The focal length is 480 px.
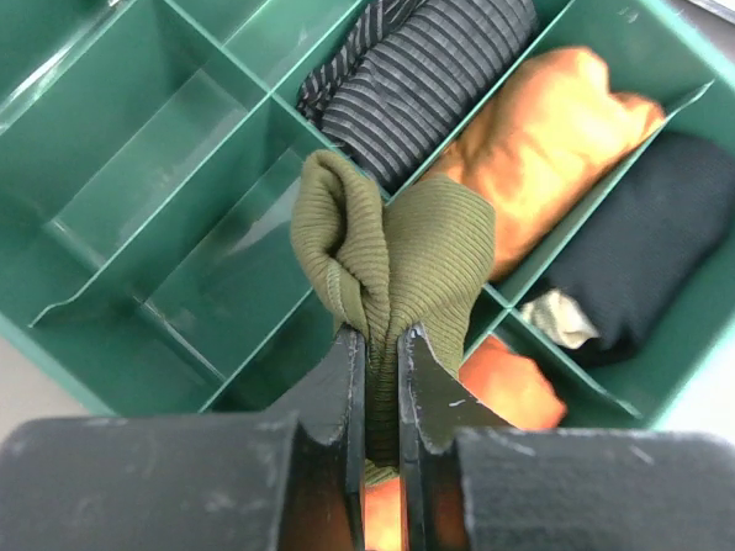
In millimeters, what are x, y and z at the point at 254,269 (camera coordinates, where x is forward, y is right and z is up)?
(232, -54, 3)

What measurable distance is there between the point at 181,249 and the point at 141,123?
0.219 feet

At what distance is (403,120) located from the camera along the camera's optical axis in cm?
17.7

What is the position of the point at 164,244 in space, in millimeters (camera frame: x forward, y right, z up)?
(198, -82, 13)

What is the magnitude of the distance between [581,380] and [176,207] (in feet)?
0.551

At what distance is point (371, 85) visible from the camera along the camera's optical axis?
0.580 ft

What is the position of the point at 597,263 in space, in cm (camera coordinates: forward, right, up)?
(18.0, 8.8, 0.5)

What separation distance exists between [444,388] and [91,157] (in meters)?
0.207

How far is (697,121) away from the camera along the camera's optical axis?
186mm

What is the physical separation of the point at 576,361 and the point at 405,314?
11.8cm

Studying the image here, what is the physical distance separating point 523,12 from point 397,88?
0.190ft

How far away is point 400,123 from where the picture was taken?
0.177 meters

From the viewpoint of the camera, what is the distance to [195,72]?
233 millimetres

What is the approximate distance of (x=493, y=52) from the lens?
180mm

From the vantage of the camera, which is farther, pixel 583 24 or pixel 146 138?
pixel 146 138

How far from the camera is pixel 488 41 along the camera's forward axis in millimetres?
178

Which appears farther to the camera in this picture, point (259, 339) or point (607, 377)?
point (259, 339)

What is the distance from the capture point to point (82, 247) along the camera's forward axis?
0.753ft

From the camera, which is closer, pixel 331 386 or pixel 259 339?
pixel 331 386

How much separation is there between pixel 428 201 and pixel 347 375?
0.219 ft

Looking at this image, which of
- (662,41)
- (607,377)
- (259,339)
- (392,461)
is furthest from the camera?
(259,339)

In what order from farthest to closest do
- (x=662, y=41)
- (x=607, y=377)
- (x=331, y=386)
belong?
(x=607, y=377) → (x=662, y=41) → (x=331, y=386)

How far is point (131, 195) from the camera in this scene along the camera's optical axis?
23.2 centimetres
